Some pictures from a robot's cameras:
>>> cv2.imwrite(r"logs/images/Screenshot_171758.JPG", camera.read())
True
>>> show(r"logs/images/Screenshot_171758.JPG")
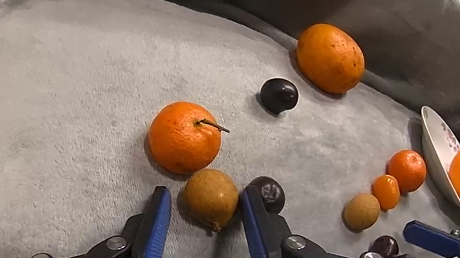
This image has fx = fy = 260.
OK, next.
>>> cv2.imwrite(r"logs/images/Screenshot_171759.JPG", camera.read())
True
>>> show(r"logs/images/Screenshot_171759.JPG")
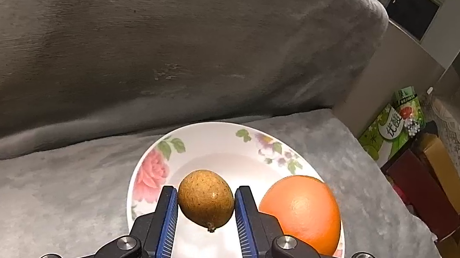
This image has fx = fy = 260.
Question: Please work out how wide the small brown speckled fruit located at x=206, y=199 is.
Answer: 1.2 inches

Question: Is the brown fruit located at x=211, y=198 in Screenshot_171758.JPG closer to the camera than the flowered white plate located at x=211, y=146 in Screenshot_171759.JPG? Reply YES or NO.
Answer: YES

